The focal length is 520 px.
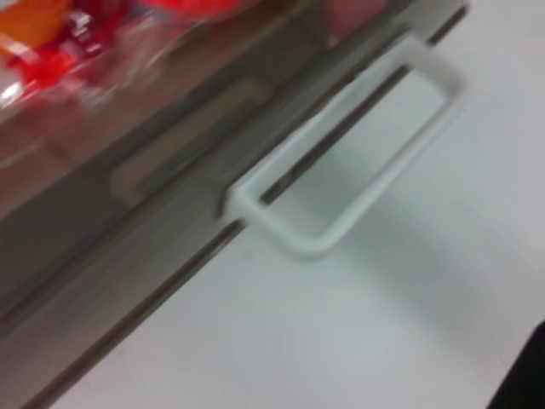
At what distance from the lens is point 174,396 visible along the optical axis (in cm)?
33.9

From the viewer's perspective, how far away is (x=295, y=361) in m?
0.362

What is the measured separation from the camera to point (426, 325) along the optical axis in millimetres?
387

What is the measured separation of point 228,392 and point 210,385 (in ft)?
0.041

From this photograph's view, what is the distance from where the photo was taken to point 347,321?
377mm

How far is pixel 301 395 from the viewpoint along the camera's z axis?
354 millimetres

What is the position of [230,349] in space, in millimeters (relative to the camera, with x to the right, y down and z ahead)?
(-28, 95, 356)

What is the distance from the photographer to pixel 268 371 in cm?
35.6

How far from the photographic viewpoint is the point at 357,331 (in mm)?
377

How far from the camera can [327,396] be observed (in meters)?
0.358

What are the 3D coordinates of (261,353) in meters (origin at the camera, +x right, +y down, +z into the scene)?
(-0.007, 0.098, 0.359)

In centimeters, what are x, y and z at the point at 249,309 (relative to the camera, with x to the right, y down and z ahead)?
(-1.5, 7.0, 36.7)

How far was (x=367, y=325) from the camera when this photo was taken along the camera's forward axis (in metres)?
0.379
